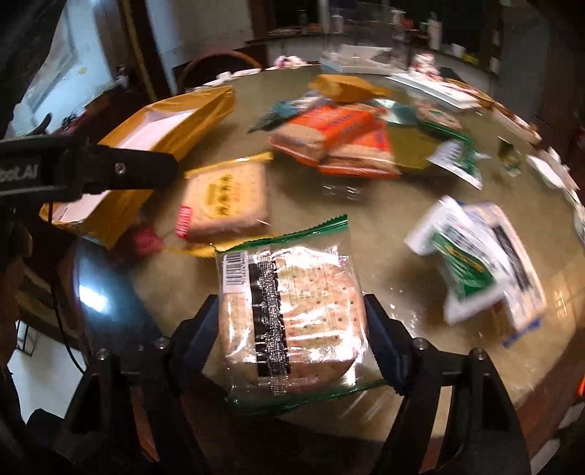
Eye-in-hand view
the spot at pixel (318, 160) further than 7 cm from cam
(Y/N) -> Y
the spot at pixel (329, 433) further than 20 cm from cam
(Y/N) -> N
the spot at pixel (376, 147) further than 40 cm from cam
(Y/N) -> N
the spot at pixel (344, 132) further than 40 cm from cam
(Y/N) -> N
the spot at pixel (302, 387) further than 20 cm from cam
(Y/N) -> N
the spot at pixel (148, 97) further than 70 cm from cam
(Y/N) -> Y
